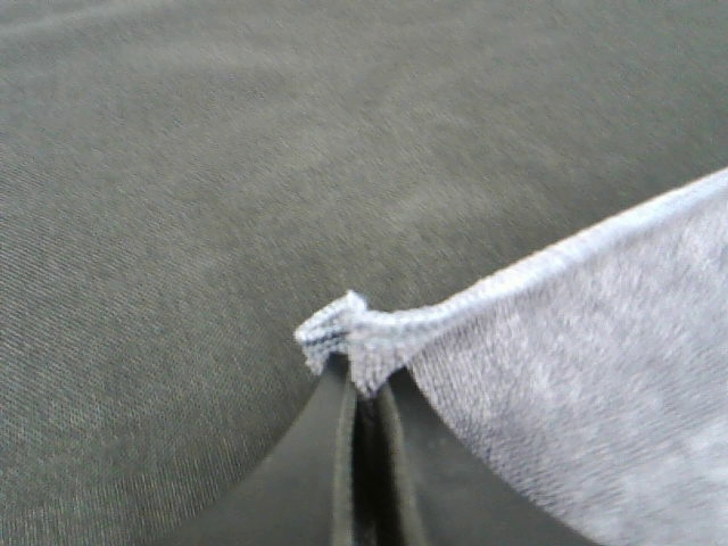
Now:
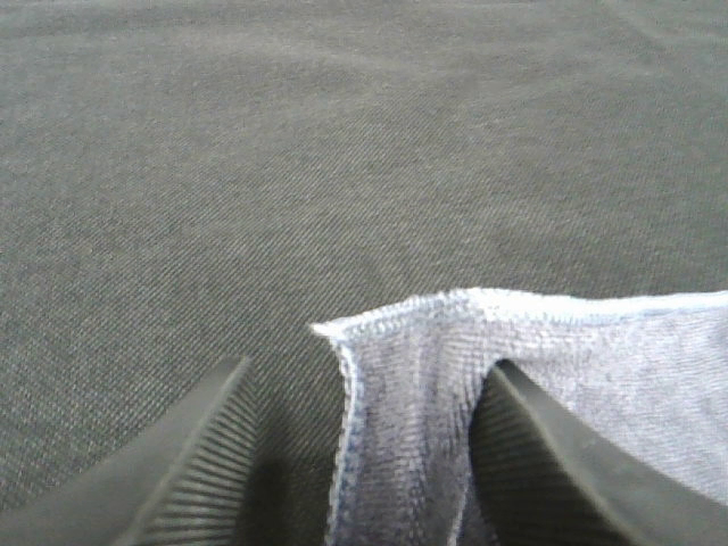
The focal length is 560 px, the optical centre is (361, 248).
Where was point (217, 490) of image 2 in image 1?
on the gripper
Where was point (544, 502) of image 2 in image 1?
on the gripper
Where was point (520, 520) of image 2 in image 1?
on the gripper
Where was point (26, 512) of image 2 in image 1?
on the gripper
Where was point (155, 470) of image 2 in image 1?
on the gripper
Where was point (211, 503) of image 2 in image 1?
on the gripper
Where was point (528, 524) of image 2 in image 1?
on the gripper
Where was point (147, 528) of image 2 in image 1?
on the gripper
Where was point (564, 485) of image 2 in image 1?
on the gripper
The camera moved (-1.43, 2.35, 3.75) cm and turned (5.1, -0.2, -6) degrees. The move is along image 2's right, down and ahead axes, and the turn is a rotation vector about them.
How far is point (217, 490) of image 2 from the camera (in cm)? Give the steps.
Match in image 1: it moves with the camera, so can't triangulate
Estimated depth ≈ 9.3 cm
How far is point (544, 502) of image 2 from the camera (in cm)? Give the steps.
Match in image 1: it moves with the camera, so can't triangulate
Estimated depth ≈ 8.3 cm
